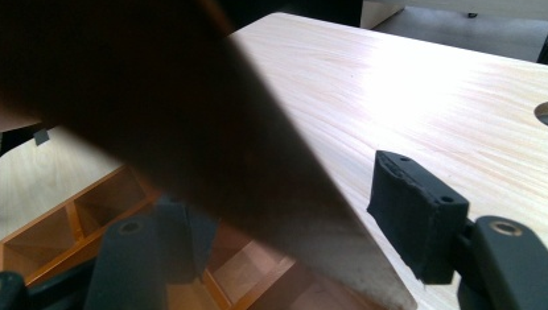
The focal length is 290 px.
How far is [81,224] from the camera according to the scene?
0.245m

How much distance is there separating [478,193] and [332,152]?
0.135 metres

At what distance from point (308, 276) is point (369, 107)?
0.225 metres

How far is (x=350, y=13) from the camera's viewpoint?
1282 millimetres

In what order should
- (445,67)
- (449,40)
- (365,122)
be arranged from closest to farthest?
(365,122)
(445,67)
(449,40)

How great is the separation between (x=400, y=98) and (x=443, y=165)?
0.113 meters

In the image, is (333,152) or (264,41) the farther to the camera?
(264,41)

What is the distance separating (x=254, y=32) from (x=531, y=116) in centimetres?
48.8

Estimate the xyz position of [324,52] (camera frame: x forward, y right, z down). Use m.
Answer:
(0.475, 0.083, -0.171)

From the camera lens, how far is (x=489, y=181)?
24.9cm

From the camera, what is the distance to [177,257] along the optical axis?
77 millimetres

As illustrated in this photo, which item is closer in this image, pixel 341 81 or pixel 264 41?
pixel 341 81

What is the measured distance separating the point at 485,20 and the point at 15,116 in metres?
2.154

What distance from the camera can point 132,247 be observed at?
0.062 m

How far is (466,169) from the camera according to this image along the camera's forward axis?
0.861ft

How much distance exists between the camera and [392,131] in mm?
315

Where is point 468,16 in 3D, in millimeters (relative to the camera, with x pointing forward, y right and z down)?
(1734, 1178, -842)

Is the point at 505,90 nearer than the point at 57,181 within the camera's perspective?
Yes

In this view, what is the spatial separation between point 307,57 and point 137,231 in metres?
0.454

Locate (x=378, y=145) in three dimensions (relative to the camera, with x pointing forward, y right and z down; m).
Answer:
(0.305, 0.111, -0.010)

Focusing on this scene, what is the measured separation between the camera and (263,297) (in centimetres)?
17.8

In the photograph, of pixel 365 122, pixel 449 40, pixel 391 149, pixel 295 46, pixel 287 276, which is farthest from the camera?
pixel 449 40

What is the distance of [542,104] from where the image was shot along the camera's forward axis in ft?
0.981
